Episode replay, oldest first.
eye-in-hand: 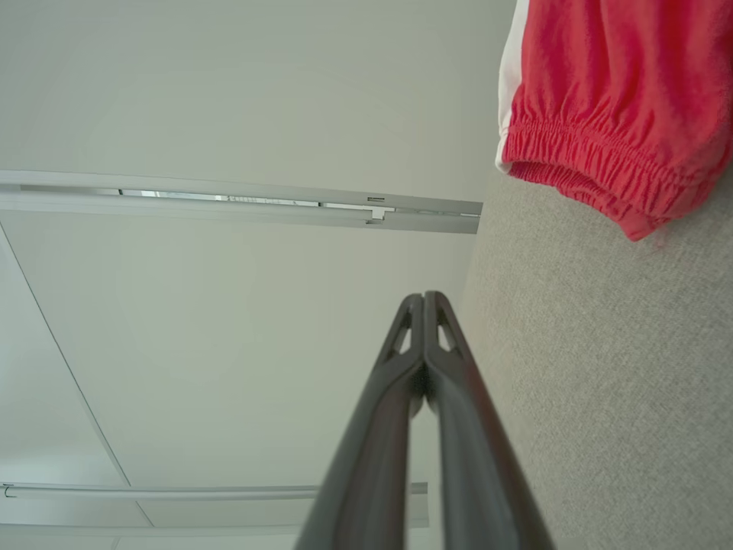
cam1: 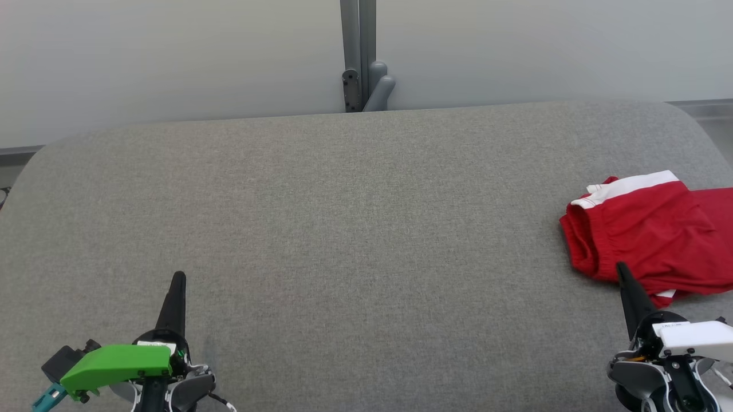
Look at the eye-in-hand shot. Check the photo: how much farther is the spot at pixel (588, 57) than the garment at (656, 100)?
Approximately 3.4 cm

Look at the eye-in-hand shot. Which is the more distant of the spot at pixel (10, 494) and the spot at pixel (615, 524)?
The spot at pixel (10, 494)

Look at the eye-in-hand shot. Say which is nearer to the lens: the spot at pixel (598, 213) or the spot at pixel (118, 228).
The spot at pixel (598, 213)

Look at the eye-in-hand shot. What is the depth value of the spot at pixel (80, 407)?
Approximately 111.1 cm

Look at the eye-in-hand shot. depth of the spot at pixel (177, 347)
Approximately 98.7 cm

